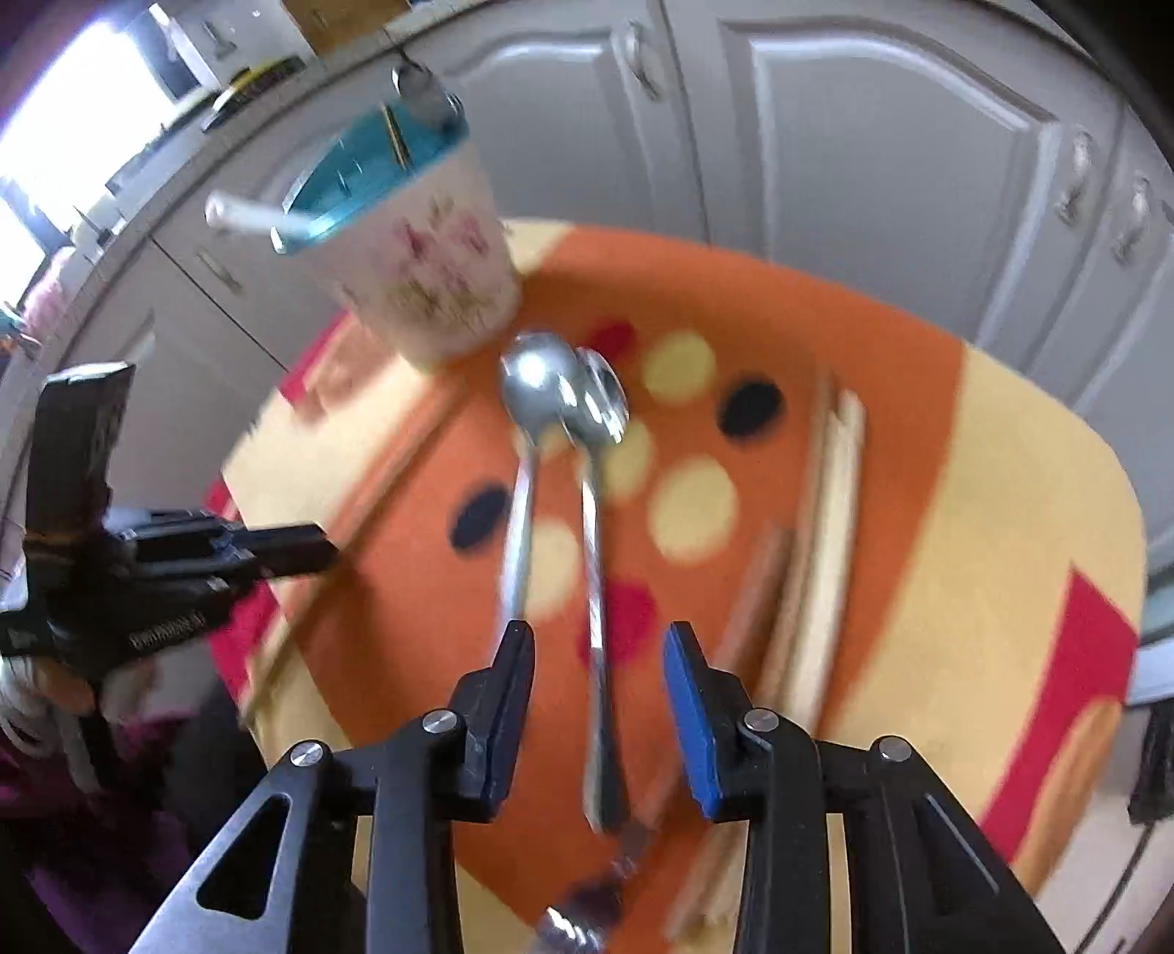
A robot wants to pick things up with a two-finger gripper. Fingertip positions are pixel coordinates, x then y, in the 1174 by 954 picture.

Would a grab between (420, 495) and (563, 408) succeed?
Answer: No

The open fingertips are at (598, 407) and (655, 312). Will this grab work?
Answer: No

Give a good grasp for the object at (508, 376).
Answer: [[486, 434], [630, 352]]

